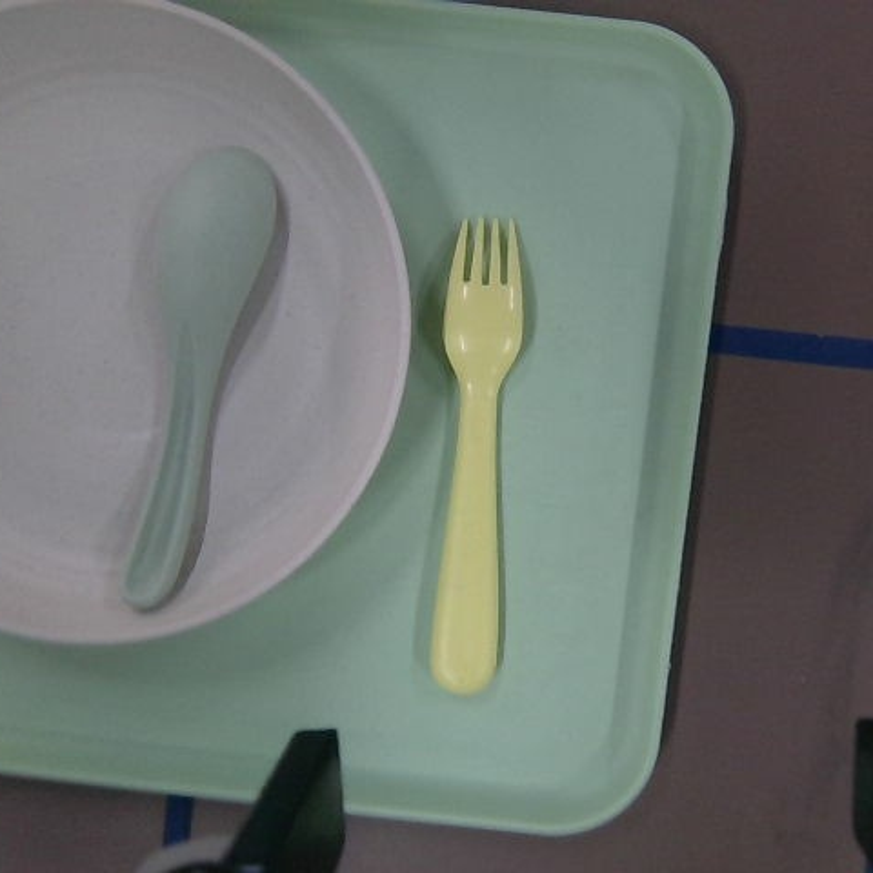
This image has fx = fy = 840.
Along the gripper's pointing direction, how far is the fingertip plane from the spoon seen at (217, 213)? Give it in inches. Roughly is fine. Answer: about 5 inches
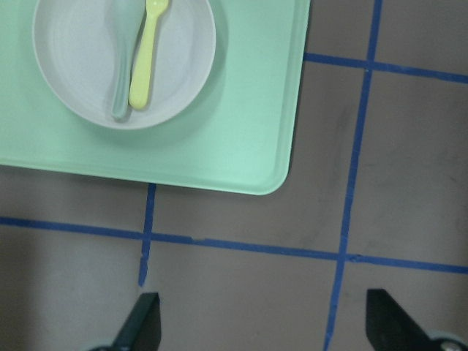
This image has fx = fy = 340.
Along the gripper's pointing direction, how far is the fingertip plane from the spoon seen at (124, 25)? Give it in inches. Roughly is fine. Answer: about 10 inches
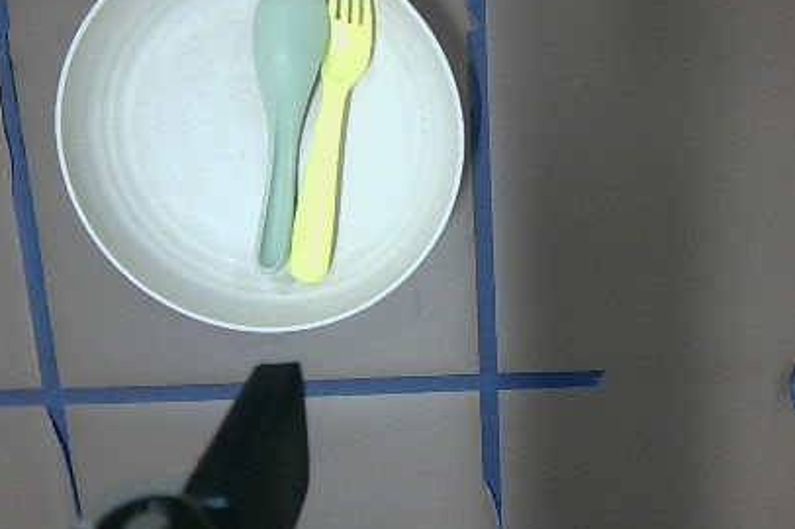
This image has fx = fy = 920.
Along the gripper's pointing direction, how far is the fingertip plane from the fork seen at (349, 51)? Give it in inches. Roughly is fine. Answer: about 12 inches
